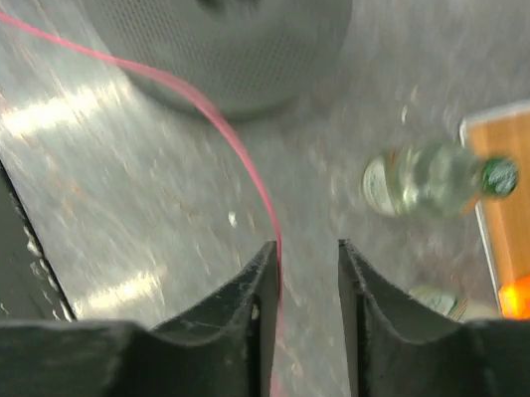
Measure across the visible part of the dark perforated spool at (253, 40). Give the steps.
Real span ≈ 17.5 cm
Edges: (103, 40), (342, 40)
Span in the image = 342 - 103 = 239 px
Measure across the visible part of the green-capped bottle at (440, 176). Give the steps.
Real span ≈ 5.3 cm
Edges: (440, 142), (440, 216)
Span in the image = 216 - 142 = 74 px
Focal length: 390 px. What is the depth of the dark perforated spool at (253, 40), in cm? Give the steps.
Depth = focal length × real span / span in the image = 390 × 17.5 / 239 = 28.6 cm
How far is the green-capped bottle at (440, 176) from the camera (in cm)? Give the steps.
Depth = focal length × real span / span in the image = 390 × 5.3 / 74 = 27.9 cm
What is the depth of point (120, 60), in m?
0.267
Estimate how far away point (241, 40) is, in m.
0.290
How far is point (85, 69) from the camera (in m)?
0.319
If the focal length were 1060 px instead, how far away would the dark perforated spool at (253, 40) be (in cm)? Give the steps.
Depth = focal length × real span / span in the image = 1060 × 17.5 / 239 = 77.6 cm
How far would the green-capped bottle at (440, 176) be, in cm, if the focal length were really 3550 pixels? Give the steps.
Depth = focal length × real span / span in the image = 3550 × 5.3 / 74 = 254.3 cm
